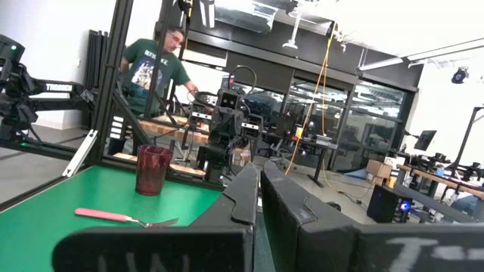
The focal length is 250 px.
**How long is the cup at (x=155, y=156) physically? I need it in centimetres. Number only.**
12.8

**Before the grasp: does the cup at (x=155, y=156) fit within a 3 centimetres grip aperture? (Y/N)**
N

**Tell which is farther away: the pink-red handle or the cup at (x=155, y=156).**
cup

